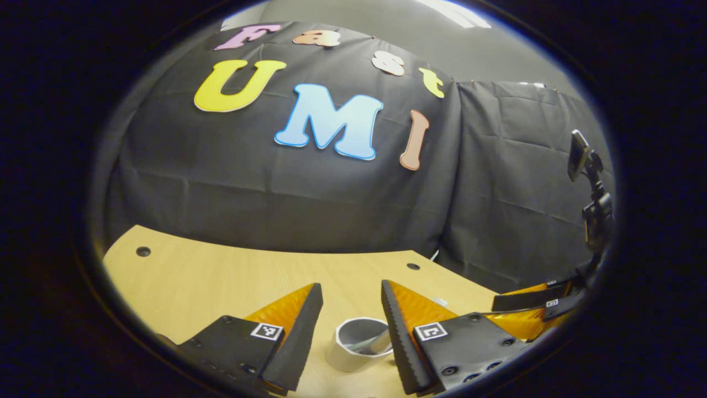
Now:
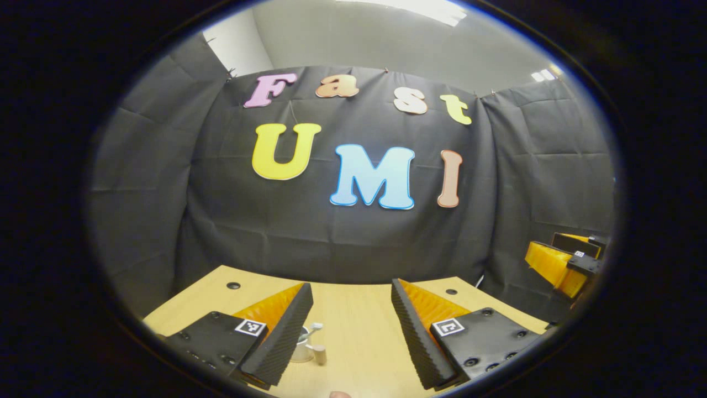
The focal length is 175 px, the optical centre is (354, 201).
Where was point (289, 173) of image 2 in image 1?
[233, 105]
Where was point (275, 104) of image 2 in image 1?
[246, 46]
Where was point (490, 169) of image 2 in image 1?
[455, 143]
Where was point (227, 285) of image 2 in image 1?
[137, 251]
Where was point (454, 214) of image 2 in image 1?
[414, 178]
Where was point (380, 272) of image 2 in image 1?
[326, 234]
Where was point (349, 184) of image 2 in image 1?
[302, 123]
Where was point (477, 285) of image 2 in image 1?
[432, 260]
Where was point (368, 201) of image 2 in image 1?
[321, 144]
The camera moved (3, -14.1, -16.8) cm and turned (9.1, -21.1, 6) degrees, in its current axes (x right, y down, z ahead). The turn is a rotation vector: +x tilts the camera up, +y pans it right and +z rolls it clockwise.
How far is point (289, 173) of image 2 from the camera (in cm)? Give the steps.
In image 1: (233, 105)
Lens distortion: too large to triangulate
Depth ~ 86.2 cm
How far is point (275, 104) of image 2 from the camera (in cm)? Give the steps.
In image 1: (246, 46)
Lens distortion: too large to triangulate
Depth ~ 99.5 cm
